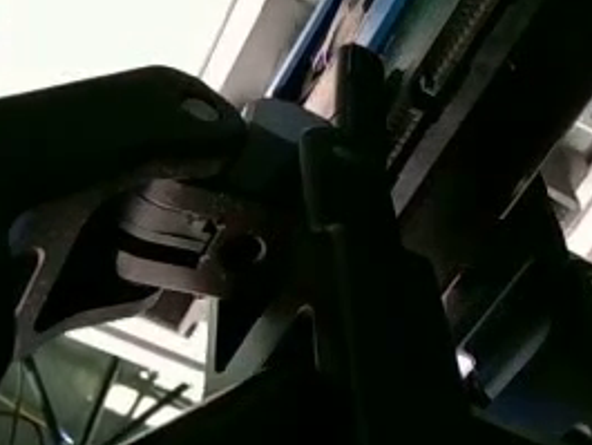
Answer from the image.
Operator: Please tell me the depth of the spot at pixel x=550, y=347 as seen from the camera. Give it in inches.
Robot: Approx. 4.6 inches.
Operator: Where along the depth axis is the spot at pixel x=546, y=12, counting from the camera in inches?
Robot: Approx. 4.8 inches.
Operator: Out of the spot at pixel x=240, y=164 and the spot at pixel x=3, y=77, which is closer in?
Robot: The spot at pixel x=240, y=164.
